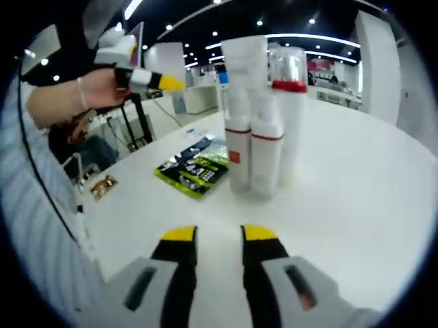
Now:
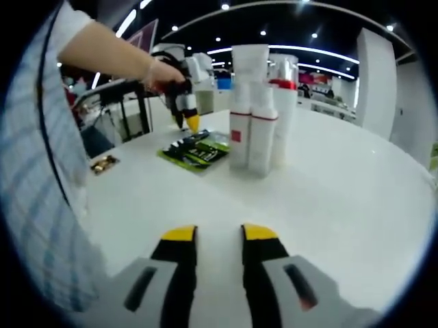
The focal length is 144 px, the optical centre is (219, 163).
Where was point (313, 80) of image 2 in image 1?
[315, 67]
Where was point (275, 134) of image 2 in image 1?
[282, 152]
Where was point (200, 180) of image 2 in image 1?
[200, 205]
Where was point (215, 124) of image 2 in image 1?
[216, 129]
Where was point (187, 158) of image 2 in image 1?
[184, 179]
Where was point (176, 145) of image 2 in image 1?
[174, 160]
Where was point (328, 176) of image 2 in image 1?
[341, 189]
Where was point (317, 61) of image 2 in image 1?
[318, 47]
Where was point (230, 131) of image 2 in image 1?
[228, 151]
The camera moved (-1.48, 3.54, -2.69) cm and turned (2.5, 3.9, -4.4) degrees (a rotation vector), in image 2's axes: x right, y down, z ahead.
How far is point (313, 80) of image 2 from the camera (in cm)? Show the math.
In image 1: (315, 67)
Lens distortion: too large to triangulate
Depth ≈ 313.9 cm
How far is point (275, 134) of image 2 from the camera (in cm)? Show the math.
In image 1: (282, 152)
Lens distortion: small
Corrected for the turn = (282, 152) rotated by (-2.5, -3.9, 4.4) degrees = (271, 163)
Disparity in y = 163 − 134 = 29 px
Pixels from centre = 163 − 163 = 0 px
Depth = (focal length × move down − pixels from centre × move ahead) ÷ disparity = (144 × 3.54 − 0 × (-2.69)) ÷ 29 = (509.76 − 0) ÷ 29 = 509.76 ÷ 29 = 17.6 cm
